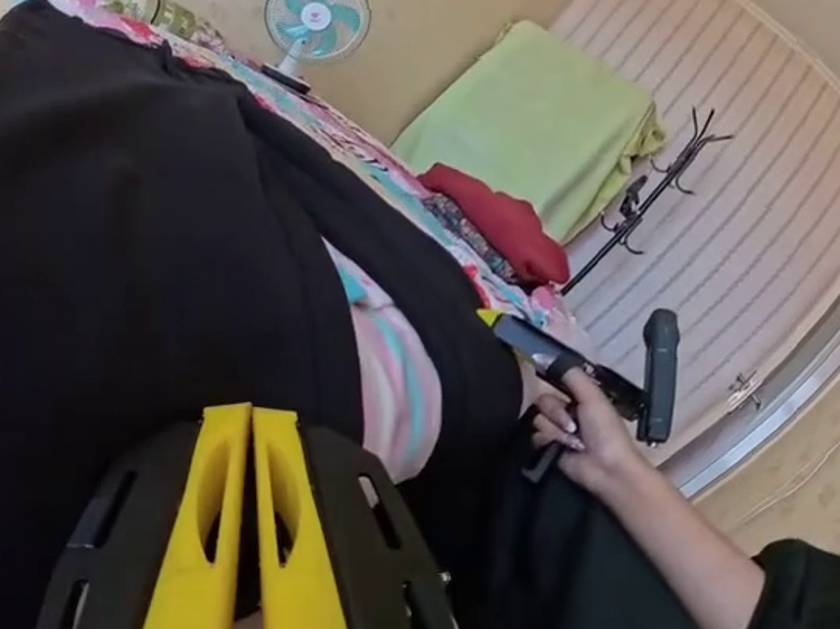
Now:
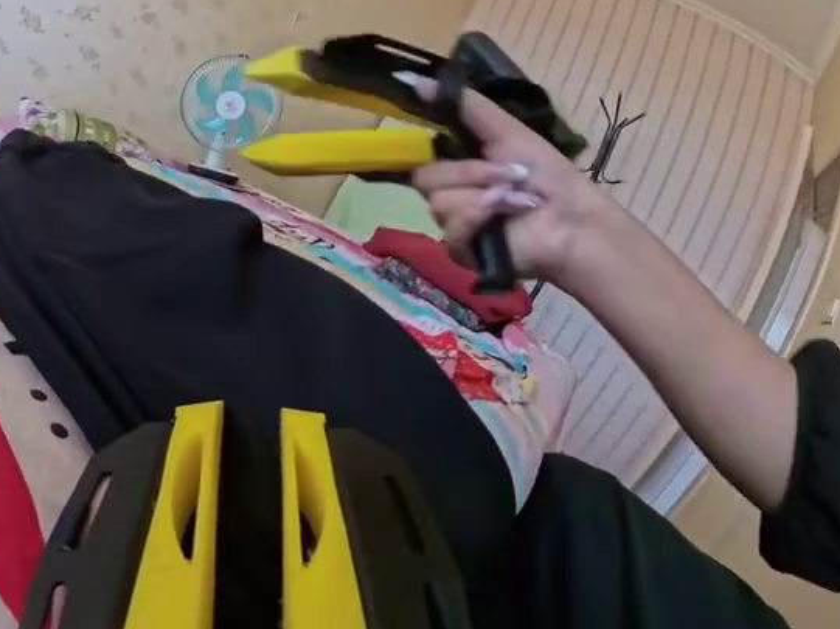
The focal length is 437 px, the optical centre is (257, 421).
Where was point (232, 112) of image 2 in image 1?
[316, 23]
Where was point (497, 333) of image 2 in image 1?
[527, 290]
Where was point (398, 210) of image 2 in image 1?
[466, 155]
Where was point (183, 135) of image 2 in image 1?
[263, 36]
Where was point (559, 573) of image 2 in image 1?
[522, 508]
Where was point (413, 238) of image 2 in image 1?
[470, 182]
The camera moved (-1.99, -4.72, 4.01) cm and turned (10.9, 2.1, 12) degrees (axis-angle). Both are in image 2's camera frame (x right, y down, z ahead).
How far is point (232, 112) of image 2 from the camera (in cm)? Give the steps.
Match in image 1: (316, 23)
Lens distortion: too large to triangulate
Estimated depth ~ 137.6 cm
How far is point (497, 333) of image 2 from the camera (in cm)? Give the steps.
Match in image 1: (527, 290)
Lens distortion: too large to triangulate
Estimated depth ~ 89.1 cm
